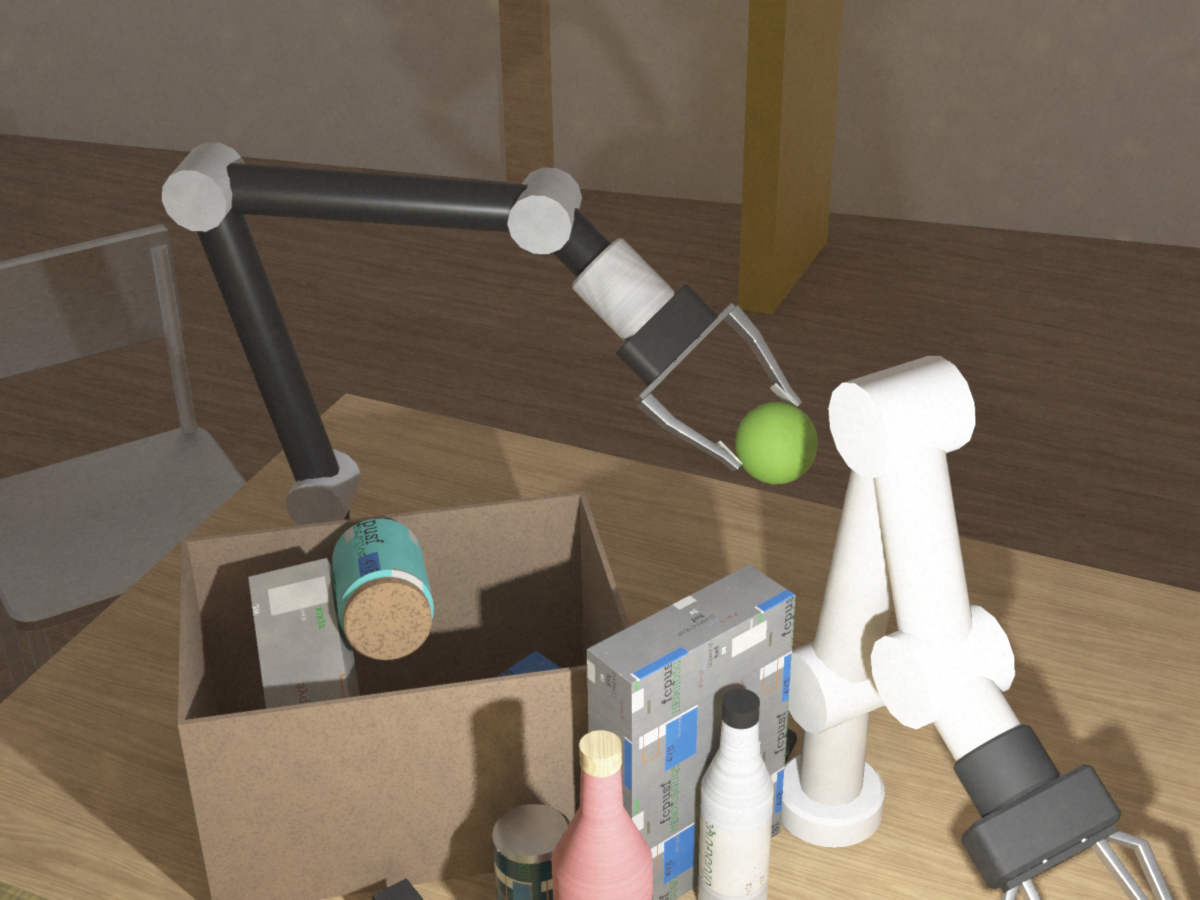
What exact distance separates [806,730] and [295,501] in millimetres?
599

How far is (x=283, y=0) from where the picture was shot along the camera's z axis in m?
4.90

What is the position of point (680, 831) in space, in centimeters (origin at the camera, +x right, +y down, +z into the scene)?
(6.8, 32.5, 143.5)

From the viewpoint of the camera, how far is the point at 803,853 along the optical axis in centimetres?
152.2

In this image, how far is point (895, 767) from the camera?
1613 millimetres

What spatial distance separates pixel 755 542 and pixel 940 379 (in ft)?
2.24

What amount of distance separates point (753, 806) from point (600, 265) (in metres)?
0.55

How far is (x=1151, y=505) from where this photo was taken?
3573 millimetres

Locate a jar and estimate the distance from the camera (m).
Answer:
(382, 589), 1.460 m

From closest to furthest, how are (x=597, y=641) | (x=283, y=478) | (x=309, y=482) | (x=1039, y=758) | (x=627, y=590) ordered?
(x=1039, y=758) < (x=597, y=641) < (x=309, y=482) < (x=627, y=590) < (x=283, y=478)

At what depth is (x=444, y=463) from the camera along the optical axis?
2.07 m

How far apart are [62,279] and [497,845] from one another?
169.6 cm

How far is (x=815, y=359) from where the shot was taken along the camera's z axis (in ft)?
13.49

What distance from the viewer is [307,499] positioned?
1.75 m

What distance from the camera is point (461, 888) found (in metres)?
1.49

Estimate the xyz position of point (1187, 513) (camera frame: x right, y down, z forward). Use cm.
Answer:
(123.5, 13.3, 354.6)

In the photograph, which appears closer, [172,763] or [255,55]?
[172,763]
